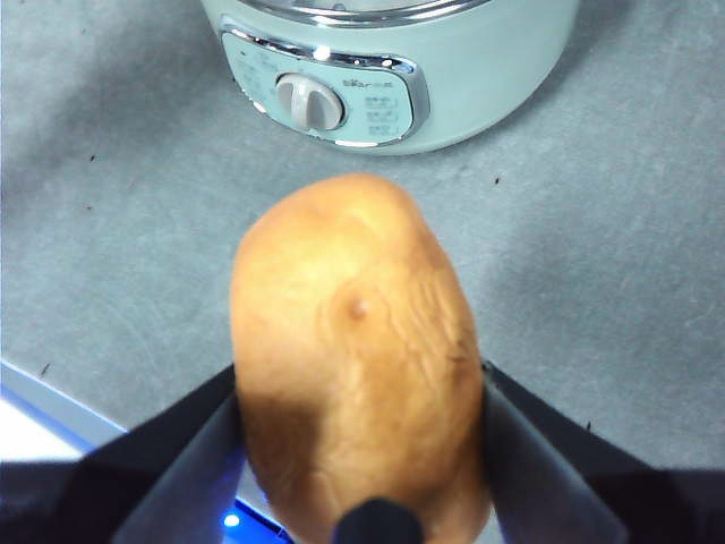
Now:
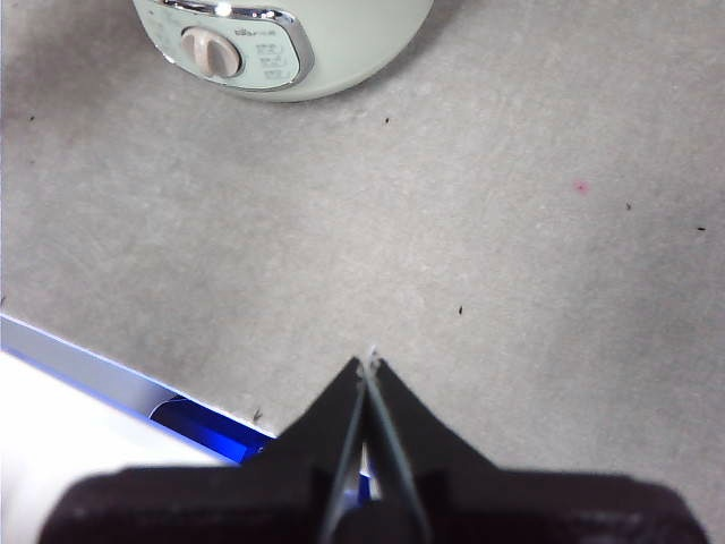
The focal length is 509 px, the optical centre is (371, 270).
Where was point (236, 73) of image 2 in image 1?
[335, 126]
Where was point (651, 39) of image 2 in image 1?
out of view
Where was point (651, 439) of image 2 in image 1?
out of view
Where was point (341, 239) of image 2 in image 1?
hidden
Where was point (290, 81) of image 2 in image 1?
[398, 137]
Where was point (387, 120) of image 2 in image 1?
[498, 181]
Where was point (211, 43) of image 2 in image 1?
[312, 94]
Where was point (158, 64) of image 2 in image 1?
[234, 102]
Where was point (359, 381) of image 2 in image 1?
on the gripper
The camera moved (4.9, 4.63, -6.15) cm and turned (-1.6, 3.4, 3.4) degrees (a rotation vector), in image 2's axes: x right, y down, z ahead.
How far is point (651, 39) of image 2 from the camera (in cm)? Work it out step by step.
Match in image 1: out of view, so can't triangulate
Depth by eye ≈ 42.0 cm
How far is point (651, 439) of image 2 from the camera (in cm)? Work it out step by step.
Match in image 1: out of view, so can't triangulate
Depth by eye ≈ 33.9 cm
